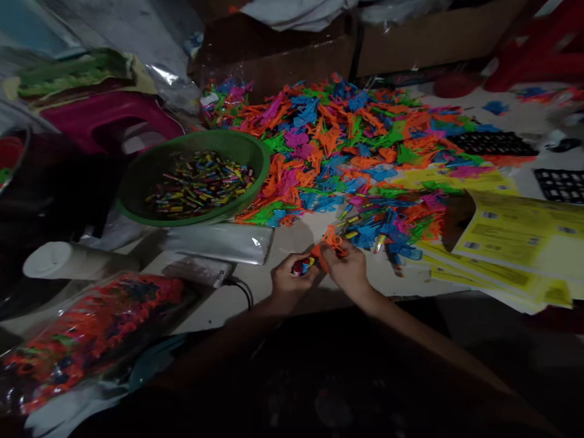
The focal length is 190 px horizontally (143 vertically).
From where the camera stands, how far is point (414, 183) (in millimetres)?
498

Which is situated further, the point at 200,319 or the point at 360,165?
the point at 360,165

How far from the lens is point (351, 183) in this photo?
0.483 m

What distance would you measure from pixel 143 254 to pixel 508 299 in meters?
0.769

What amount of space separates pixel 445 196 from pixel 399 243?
185 mm

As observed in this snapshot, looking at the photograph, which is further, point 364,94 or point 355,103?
point 364,94

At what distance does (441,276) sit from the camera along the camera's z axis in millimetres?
387

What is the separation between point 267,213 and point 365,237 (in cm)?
23.8

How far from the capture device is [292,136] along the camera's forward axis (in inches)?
18.97

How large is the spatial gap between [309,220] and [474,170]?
436 mm

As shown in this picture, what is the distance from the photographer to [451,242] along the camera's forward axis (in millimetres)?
415

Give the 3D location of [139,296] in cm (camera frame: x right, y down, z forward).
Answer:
(-26.2, 17.6, 31.5)

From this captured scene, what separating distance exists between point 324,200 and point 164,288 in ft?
1.353

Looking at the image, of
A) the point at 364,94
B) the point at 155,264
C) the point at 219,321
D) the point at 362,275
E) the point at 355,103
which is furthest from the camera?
the point at 364,94

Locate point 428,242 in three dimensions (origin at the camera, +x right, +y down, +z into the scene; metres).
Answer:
(0.284, 0.066, 0.419)

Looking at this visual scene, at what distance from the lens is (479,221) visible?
1.245ft

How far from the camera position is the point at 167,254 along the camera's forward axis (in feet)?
1.492

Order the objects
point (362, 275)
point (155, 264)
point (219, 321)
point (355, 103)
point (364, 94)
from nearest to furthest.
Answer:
point (362, 275), point (219, 321), point (155, 264), point (355, 103), point (364, 94)

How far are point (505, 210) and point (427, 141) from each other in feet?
0.948

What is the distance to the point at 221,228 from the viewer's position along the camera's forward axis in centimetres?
47.1

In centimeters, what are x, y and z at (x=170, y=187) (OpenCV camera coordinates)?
(-31.2, -10.9, 47.8)

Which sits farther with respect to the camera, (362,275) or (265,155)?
(265,155)

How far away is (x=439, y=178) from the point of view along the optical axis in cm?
50.2
